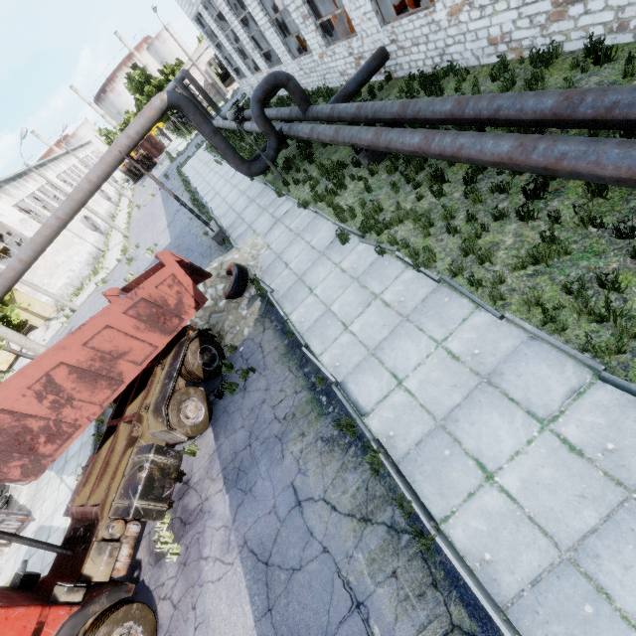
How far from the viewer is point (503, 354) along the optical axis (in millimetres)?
5070

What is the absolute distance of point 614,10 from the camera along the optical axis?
6621 mm

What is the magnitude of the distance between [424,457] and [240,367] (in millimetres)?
5214

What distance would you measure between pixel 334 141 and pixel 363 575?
1163 cm

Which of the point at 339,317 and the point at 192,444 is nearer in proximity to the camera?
the point at 339,317

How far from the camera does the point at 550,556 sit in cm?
364

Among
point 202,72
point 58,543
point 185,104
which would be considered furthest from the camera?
point 202,72

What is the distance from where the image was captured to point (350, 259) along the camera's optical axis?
28.4ft

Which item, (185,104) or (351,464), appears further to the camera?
(185,104)

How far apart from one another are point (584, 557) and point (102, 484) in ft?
28.7

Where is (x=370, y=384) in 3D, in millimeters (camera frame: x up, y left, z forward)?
(-1291, -1019, 6211)

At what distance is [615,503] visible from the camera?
3553mm

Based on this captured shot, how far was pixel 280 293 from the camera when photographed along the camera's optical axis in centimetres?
985

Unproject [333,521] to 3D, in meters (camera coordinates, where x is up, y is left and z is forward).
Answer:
(-3.39, -0.26, 5.30)

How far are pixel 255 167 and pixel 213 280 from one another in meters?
6.10

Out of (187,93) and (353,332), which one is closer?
(353,332)

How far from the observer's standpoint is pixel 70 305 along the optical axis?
1079 inches

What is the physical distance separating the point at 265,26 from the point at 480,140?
18598 millimetres

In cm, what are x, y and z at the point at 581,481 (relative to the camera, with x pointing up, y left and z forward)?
(-195, -315, 380)

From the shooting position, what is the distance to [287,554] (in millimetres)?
5473

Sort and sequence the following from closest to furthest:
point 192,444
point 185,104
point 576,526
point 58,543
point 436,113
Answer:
point 576,526 < point 436,113 < point 192,444 < point 58,543 < point 185,104

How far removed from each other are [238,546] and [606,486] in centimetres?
596

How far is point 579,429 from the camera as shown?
4051mm
